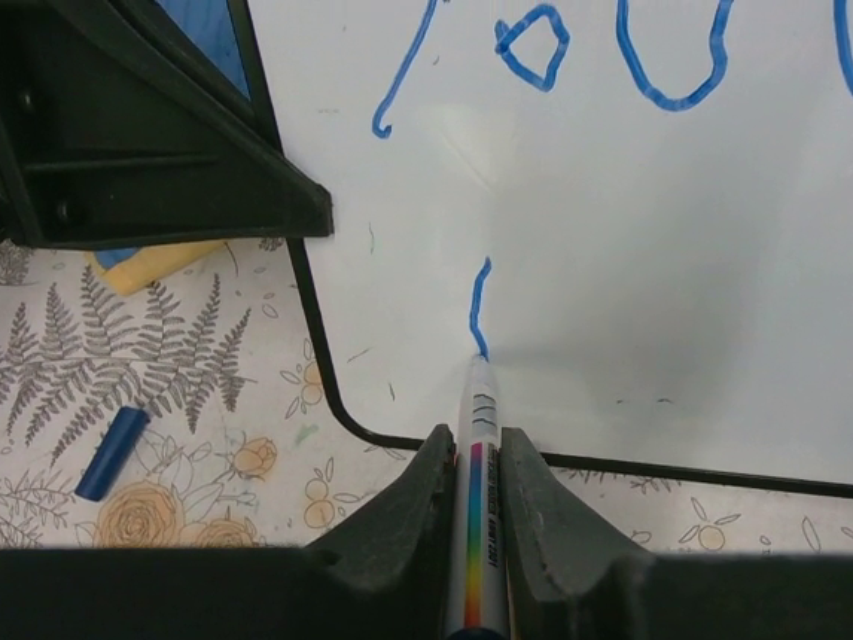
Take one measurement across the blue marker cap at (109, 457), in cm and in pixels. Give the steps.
Actual size ≈ 4.2 cm
Edge pixels: (86, 498), (137, 409)
Size in pixels = √((137 − 86)² + (498 − 409)²) = 103 px
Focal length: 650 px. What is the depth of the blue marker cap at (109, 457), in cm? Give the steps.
Depth = focal length × actual size / size in pixels = 650 × 4.2 / 103 = 26.5 cm
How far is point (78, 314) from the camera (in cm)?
31.1
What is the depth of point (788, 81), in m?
0.152
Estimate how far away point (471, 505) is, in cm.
11.5
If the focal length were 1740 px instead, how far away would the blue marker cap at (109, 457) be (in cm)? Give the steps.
Depth = focal length × actual size / size in pixels = 1740 × 4.2 / 103 = 71.0 cm
